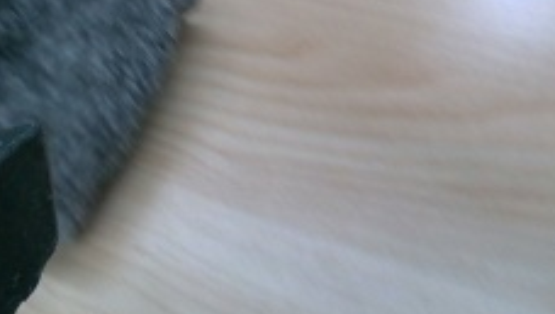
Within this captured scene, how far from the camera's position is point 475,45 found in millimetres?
221

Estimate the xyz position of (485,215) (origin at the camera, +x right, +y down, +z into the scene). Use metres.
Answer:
(0.070, 0.019, 0.181)

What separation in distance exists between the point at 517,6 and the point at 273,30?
4.29 inches

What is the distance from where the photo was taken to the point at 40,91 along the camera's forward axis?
0.20 metres

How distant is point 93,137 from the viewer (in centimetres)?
18.9

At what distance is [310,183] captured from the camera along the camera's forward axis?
0.631 feet

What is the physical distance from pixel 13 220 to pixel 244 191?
120 mm

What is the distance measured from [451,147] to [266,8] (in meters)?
0.11

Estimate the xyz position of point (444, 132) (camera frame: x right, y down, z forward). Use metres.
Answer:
(0.063, -0.010, 0.199)

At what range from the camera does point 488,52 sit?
8.59 inches

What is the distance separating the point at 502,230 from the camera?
0.582 ft

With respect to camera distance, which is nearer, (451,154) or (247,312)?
(247,312)

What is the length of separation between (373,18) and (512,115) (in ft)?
0.24

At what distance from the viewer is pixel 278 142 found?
0.20 metres

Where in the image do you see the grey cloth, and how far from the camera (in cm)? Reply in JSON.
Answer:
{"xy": [15, 23], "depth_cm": 20.4}

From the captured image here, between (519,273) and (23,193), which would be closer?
(23,193)

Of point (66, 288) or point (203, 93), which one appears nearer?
point (66, 288)

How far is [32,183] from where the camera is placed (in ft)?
0.27
